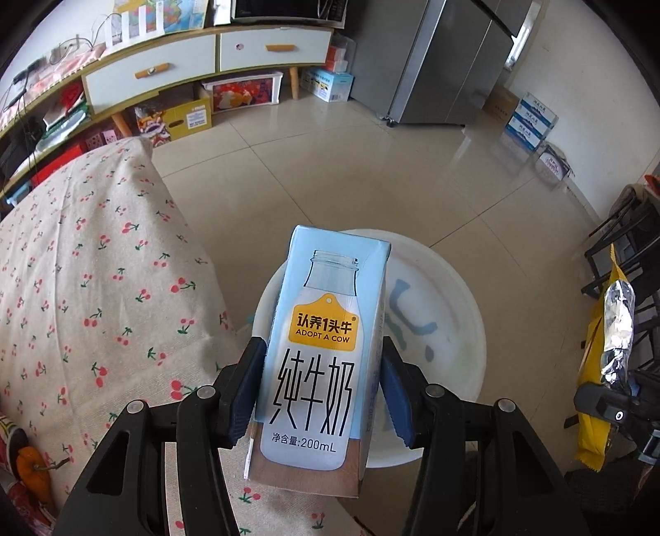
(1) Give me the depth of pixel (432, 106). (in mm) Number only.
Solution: 944
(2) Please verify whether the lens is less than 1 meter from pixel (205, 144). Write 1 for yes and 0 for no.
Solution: 1
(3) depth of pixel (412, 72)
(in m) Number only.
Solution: 0.736
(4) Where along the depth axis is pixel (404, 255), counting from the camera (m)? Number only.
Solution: 0.228
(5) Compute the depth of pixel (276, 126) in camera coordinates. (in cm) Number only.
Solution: 83.9
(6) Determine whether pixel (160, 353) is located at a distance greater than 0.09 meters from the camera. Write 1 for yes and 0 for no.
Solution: 1
